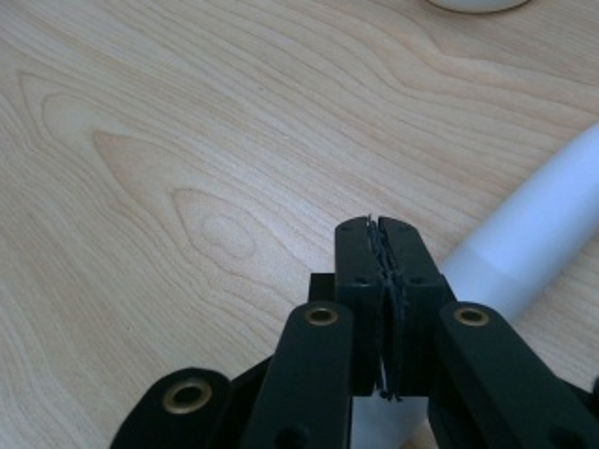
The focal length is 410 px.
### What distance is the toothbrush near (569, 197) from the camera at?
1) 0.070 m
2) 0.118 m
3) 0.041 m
2

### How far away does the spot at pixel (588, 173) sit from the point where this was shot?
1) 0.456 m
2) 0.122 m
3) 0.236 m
2

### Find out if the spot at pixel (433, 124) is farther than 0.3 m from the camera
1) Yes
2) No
2

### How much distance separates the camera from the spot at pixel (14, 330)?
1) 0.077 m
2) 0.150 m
2

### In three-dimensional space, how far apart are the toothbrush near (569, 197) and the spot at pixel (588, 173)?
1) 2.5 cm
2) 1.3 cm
2

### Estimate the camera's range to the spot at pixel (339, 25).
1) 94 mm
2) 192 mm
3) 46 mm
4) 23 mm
2

